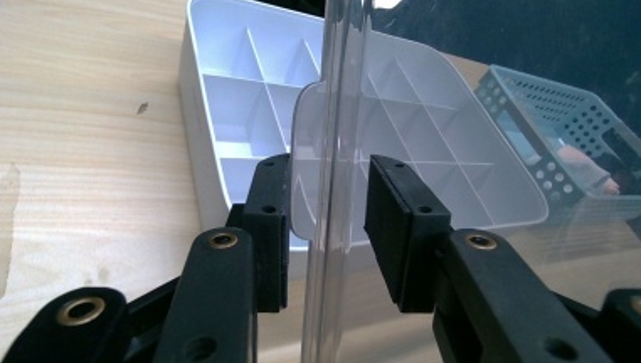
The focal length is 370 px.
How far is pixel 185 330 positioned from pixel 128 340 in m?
0.016

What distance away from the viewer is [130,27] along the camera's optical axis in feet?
1.157

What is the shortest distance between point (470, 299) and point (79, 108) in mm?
311

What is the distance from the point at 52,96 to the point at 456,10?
28.8cm

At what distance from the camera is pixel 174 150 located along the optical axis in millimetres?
293

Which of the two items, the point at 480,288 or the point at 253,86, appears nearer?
the point at 480,288

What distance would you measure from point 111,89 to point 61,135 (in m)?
0.063

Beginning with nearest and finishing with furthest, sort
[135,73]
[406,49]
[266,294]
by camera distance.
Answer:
1. [266,294]
2. [406,49]
3. [135,73]

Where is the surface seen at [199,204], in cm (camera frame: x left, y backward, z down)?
(9.0, -26.8, 1.7)

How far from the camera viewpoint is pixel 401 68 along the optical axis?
145 mm

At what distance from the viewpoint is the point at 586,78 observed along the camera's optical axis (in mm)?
178

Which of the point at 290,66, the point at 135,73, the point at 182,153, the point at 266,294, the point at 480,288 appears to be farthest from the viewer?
the point at 290,66

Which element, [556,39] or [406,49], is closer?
[406,49]

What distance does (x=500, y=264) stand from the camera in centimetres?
6.8

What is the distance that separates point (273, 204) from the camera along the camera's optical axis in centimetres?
8.3

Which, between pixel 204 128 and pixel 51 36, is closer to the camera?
pixel 204 128

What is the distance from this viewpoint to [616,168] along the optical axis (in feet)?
0.603

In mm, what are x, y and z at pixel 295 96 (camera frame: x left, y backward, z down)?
(22, -313, -73)

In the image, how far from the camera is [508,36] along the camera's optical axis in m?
0.162

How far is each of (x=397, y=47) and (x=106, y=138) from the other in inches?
9.17

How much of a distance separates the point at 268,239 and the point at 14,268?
20.6 cm

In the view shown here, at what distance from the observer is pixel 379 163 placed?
10.7 centimetres

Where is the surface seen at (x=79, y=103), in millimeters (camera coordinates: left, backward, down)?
(190, -279, -62)
